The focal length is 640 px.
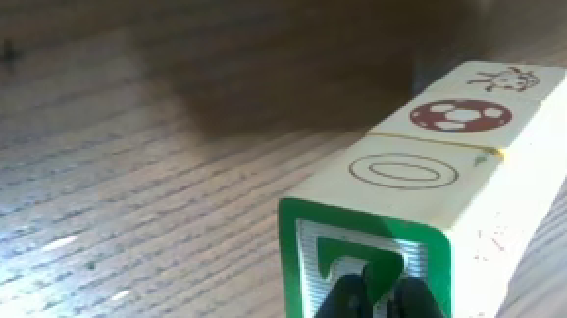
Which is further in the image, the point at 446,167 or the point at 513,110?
the point at 513,110

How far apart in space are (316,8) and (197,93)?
3.5 cm

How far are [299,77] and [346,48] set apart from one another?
0.016m

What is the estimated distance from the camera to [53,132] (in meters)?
0.118

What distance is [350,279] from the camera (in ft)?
0.304

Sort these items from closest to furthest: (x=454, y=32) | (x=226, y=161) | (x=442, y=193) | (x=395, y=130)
(x=442, y=193)
(x=395, y=130)
(x=226, y=161)
(x=454, y=32)

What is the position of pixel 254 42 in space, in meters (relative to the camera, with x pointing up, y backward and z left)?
(0.025, -0.137, 0.006)

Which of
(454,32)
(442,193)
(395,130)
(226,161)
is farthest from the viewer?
(454,32)

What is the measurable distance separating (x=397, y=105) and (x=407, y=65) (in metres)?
0.011

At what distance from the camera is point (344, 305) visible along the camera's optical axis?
8.4 cm

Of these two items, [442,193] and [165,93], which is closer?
[442,193]

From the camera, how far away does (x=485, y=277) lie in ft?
0.333

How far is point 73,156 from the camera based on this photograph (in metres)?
0.121

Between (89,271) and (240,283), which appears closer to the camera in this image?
(89,271)

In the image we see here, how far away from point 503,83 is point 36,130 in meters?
0.097

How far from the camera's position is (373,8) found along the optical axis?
156 millimetres

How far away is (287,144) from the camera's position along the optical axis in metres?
0.150

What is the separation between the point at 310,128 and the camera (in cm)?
15.4

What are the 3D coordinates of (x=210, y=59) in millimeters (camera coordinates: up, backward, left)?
(20, -132, 14)

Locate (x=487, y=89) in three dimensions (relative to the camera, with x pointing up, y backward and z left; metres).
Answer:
(0.015, -0.138, -0.046)

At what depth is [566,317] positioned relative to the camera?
276mm

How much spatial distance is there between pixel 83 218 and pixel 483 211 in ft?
0.239
